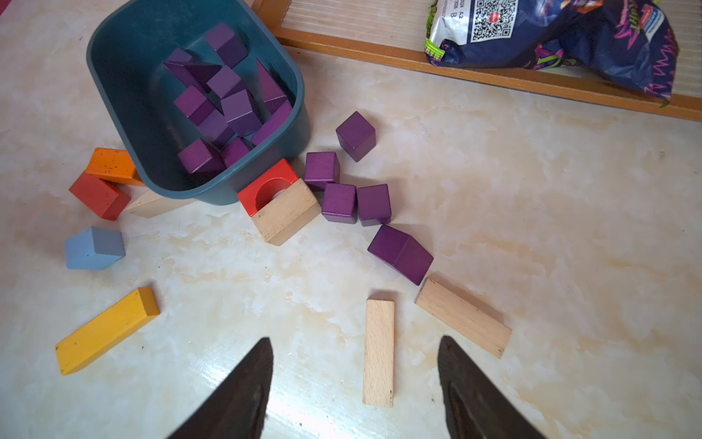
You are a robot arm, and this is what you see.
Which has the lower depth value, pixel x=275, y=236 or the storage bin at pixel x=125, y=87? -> Pixel x=275, y=236
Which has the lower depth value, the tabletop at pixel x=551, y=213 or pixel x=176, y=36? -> The tabletop at pixel x=551, y=213
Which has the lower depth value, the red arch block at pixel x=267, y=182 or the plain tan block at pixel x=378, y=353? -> The plain tan block
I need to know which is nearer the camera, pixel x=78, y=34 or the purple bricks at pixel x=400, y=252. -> The purple bricks at pixel x=400, y=252
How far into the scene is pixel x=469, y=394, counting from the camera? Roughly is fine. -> 0.08 metres
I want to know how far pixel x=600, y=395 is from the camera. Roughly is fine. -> 0.20 metres
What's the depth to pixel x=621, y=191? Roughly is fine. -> 0.23 metres
